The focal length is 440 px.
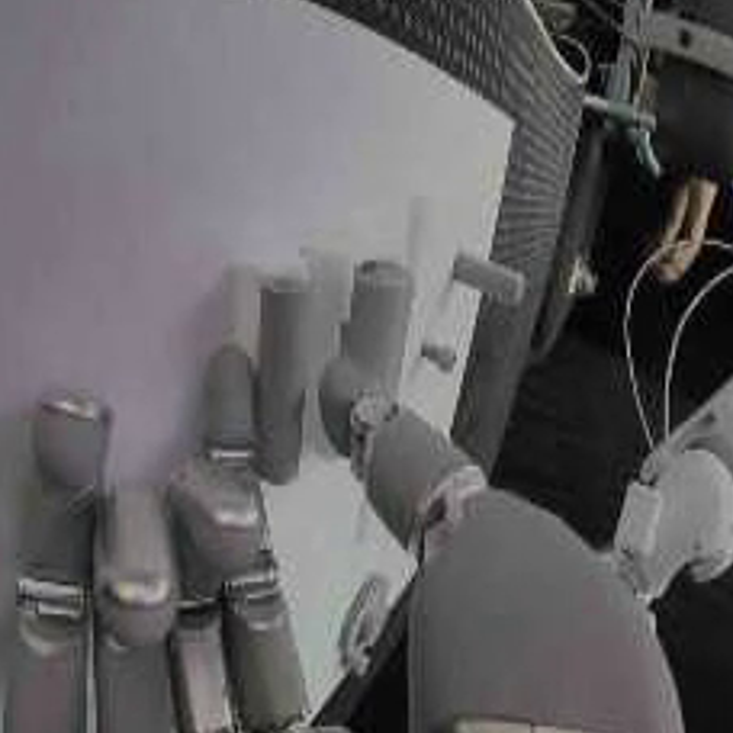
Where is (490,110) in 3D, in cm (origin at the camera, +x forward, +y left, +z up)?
(27.7, -8.4, 14.0)

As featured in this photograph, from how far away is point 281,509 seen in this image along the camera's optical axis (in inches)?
7.21

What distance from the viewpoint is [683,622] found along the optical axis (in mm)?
1156

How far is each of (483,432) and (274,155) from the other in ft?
1.63

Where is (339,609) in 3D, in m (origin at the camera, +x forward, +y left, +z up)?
(0.289, 0.018, -0.139)

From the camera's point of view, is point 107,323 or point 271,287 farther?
point 271,287

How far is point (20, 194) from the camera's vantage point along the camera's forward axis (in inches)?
2.71

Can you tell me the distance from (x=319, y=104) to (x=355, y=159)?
0.03 metres

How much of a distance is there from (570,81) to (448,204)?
380 millimetres

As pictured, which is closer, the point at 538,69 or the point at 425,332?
the point at 425,332

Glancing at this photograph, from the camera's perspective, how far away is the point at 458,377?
37.0 cm

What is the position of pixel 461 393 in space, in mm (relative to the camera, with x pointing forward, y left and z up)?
(408, -90, -19)

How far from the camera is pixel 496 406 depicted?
61.5 centimetres

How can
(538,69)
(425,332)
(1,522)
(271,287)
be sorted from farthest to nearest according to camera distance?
1. (538,69)
2. (425,332)
3. (271,287)
4. (1,522)

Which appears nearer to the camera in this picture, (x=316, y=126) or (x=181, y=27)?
(x=181, y=27)

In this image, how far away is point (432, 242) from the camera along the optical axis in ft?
0.80

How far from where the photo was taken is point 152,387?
11.1cm

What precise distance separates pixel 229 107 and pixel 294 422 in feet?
0.26

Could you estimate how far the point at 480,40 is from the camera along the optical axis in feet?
0.81

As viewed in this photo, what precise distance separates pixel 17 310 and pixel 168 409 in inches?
2.03

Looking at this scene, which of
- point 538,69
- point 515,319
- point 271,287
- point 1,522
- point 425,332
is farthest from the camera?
point 515,319

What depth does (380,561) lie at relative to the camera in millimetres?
340

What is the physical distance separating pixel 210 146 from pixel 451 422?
0.33m
